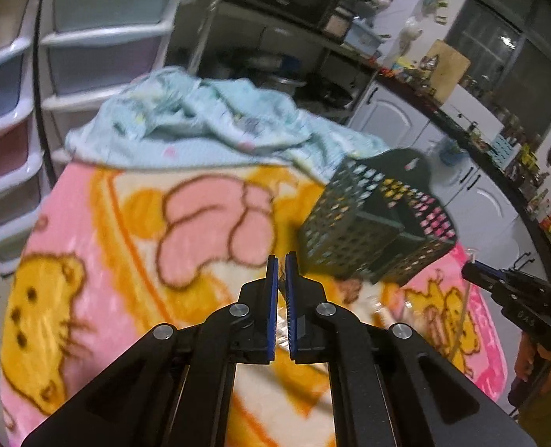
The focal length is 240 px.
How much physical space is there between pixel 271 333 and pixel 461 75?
210.0cm

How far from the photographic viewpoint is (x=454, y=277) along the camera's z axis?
0.393 metres

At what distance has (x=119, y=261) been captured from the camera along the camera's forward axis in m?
0.197

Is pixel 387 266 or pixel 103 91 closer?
pixel 387 266

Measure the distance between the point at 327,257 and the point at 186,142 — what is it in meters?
0.258

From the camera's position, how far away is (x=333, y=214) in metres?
0.238

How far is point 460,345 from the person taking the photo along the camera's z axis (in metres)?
0.284

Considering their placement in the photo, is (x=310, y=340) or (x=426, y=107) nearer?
(x=310, y=340)

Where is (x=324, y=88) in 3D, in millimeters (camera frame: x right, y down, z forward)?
(273, -750, 1185)

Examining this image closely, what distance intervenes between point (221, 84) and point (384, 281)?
0.452m

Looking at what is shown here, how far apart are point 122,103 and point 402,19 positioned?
6.013 feet

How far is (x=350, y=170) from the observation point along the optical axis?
0.221m

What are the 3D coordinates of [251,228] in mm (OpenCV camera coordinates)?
(-28, 6, 289)

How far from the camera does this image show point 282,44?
1.040 metres

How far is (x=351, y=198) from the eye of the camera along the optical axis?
8.30 inches

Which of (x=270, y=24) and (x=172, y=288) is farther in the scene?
(x=270, y=24)

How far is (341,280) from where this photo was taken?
28.9 centimetres
